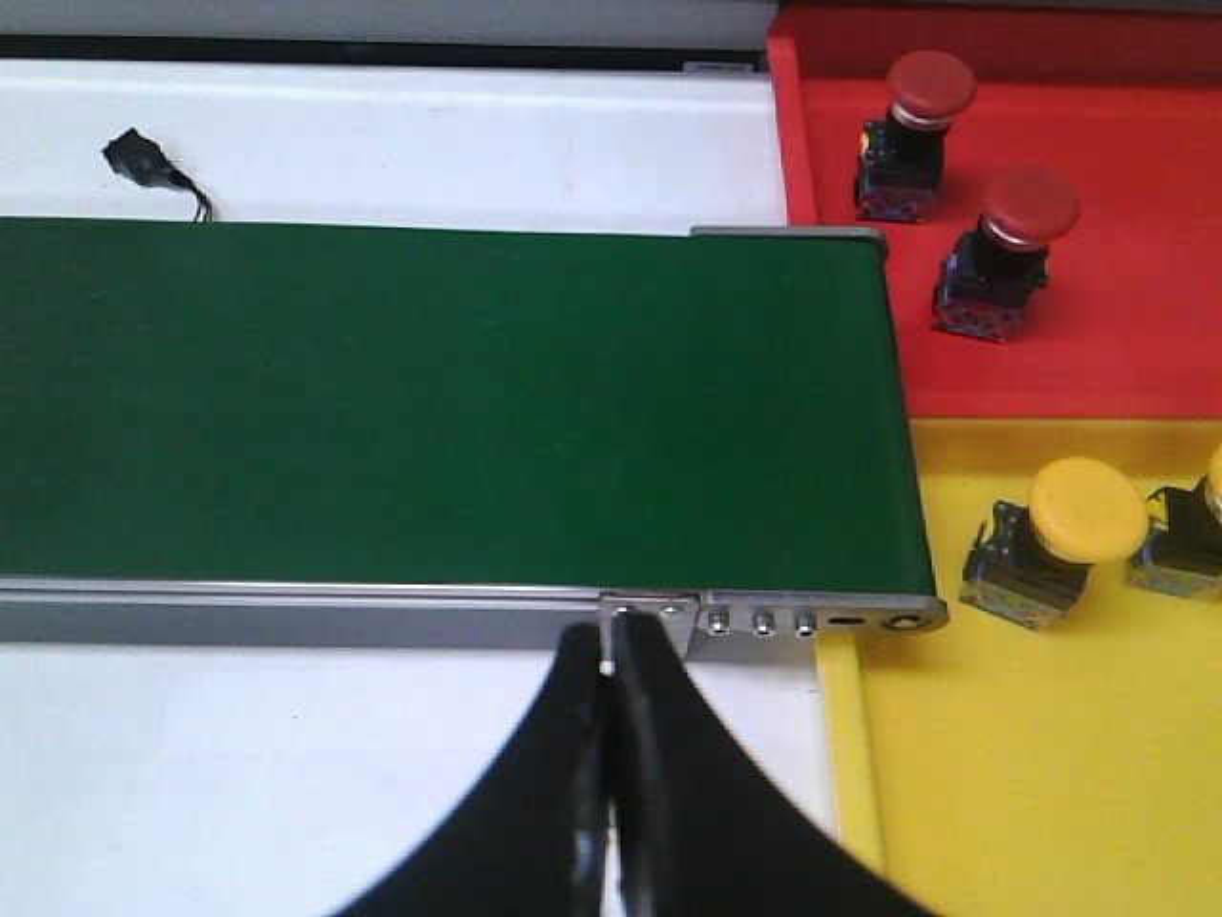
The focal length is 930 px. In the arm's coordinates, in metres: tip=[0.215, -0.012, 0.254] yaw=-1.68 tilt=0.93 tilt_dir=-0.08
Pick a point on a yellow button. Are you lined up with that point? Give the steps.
Yellow button: at (1089, 511)
Going straight down, the gripper lands at: (653, 914)
Gap right in the image ~ 0.149 m
Gap up in the image ~ 0.107 m
Image right, in the arm's axes = (cos(yaw), sin(yaw)) = (cos(-1.68), sin(-1.68)) = (-0.109, -0.994)
Image up, in the arm's axes = (-sin(yaw), cos(yaw)) = (0.994, -0.109)
Move = gap right * image right + gap up * image up = 0.149 * (-0.109, -0.994) + 0.107 * (0.994, -0.109) = (0.090, -0.160) m
Target = tip + move = (0.215, -0.012) + (0.090, -0.160) = (0.305, -0.172) m
Length of the move = sqrt(0.090**2 + (-0.160)**2) = 0.184 m
Lined up (within 0.02 m)? 0.184 >= 0.02, so no
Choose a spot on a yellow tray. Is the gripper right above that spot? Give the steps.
Yellow tray: at (1024, 772)
Going straight down, the gripper lands at: (653, 914)
Gap right in the image ~ 0.135 m
Gap up in the image ~ 0.042 m
Image right, in the arm's axes = (cos(yaw), sin(yaw)) = (cos(-1.68), sin(-1.68)) = (-0.109, -0.994)
Image up, in the arm's axes = (-sin(yaw), cos(yaw)) = (0.994, -0.109)
Move = gap right * image right + gap up * image up = 0.135 * (-0.109, -0.994) + 0.042 * (0.994, -0.109) = (0.027, -0.139) m
Target = tip + move = (0.215, -0.012) + (0.027, -0.139) = (0.242, -0.151) m
Length of the move = sqrt(0.027**2 + (-0.139)**2) = 0.142 m
Lined up (within 0.02 m)? 0.142 >= 0.02, so no
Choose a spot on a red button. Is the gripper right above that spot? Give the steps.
Red button: at (930, 85)
Going straight down, the gripper lands at: (653, 914)
Gap right in the image ~ 0.135 m
Gap up in the image ~ 0.307 m
Image right, in the arm's axes = (cos(yaw), sin(yaw)) = (cos(-1.68), sin(-1.68)) = (-0.109, -0.994)
Image up, in the arm's axes = (-sin(yaw), cos(yaw)) = (0.994, -0.109)
Move = gap right * image right + gap up * image up = 0.135 * (-0.109, -0.994) + 0.307 * (0.994, -0.109) = (0.290, -0.168) m
Target = tip + move = (0.215, -0.012) + (0.290, -0.168) = (0.505, -0.180) m
Length of the move = sqrt(0.290**2 + (-0.168)**2) = 0.335 m
Lined up (within 0.02 m)? 0.335 >= 0.02, so no
